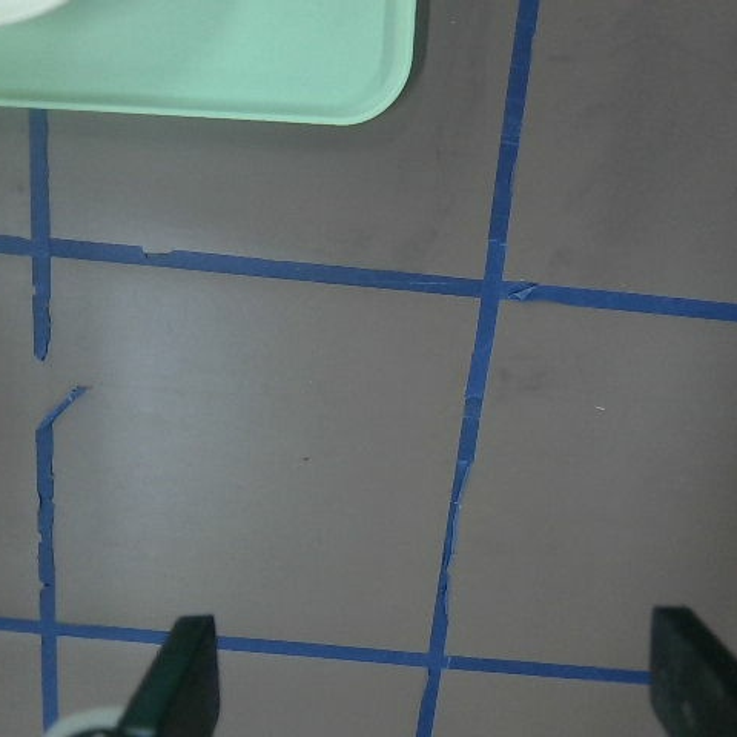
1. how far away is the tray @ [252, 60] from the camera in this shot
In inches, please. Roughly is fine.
Around 14 inches.
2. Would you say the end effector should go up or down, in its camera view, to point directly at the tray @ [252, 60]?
The answer is up.
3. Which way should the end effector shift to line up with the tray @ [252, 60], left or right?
Should be left.
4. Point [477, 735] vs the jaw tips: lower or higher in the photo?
Point [477, 735] is lower in the photo.
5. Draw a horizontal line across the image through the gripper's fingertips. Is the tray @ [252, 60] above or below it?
The tray @ [252, 60] appears above the gripper's fingertips in the image.
